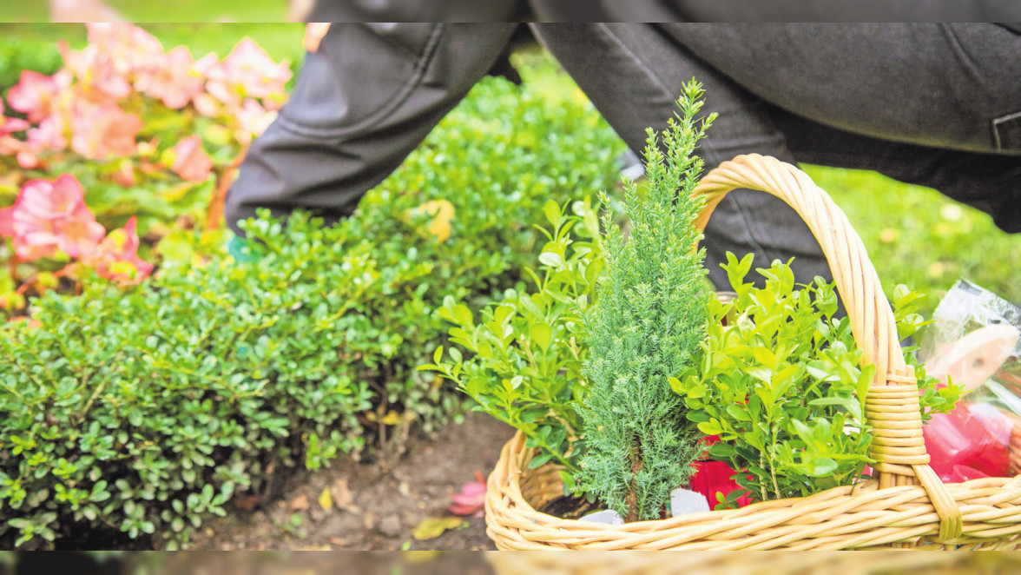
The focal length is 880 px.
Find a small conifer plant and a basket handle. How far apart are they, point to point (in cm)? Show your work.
Small conifer plant: pixel (648, 331), depth ≈ 56.8 cm
Basket handle: pixel (864, 323), depth ≈ 54.2 cm
Offset in the image plane ≈ 12.9 cm
Depth offset = 56.8 − 54.2 = 2.6 cm
Distance = √(offset in the image plane² + depth offset²) = √(12.9² + 2.6²) = 13.2 cm
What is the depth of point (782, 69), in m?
0.748
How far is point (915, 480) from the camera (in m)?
0.540
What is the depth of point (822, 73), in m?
0.744
